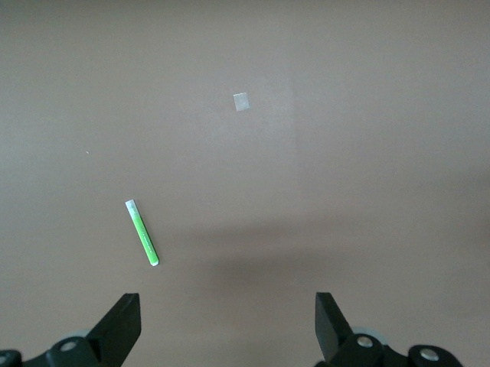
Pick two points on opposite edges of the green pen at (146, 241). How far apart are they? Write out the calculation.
Real span: about 13.2 cm
Edge pixels: (128, 200), (156, 264)
Span in pixels = sqrt((156 - 128)^2 + (264 - 200)^2) = 70 px
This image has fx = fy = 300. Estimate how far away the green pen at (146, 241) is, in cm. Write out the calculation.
Distance from the camera = focal length * real span / span in pixels = 300 * 13.2 / 70 = 56.6 cm
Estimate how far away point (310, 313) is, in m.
0.562
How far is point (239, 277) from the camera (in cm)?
56.3
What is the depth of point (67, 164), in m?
0.559
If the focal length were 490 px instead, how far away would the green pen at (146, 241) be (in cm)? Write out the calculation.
Distance from the camera = focal length * real span / span in pixels = 490 * 13.2 / 70 = 92.4 cm
